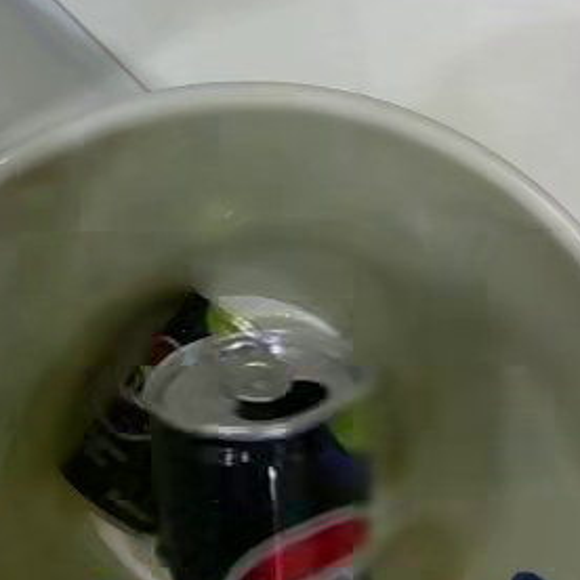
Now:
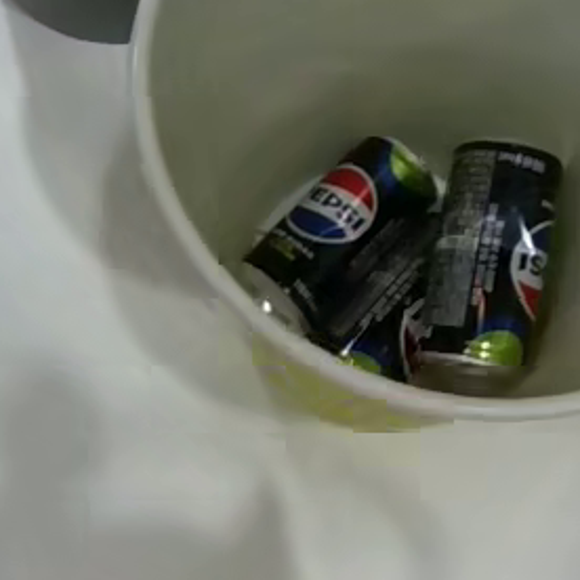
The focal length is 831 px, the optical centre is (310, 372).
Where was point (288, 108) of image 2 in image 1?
[71, 337]
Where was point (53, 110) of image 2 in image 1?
out of view
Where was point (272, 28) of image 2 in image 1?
[9, 335]
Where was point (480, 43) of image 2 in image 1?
[284, 238]
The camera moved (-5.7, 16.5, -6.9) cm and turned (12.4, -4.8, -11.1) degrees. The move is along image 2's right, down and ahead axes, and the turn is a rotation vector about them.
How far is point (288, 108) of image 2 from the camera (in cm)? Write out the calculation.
Same point in image 1: (71, 337)
Lens distortion: small
Without the rotation = (71, 337) rotated by (-12.4, 4.8, 11.1) degrees = (137, 478)
Shift in y = 478 - 108 = 370 px
Pixels from centre = 478 - 372 = 106 px
Depth = (focal length * move down - pixels from centre * move ahead) / shift = (831 * 16.5 - 106 * (-6.9)) / 370 = (13711.5 - (-731.4)) / 370 = 14442.9 / 370 = 39.0 cm
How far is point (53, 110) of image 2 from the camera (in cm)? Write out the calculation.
Same point in image 1: out of view, so can't triangulate
Estimated depth: about 47.6 cm
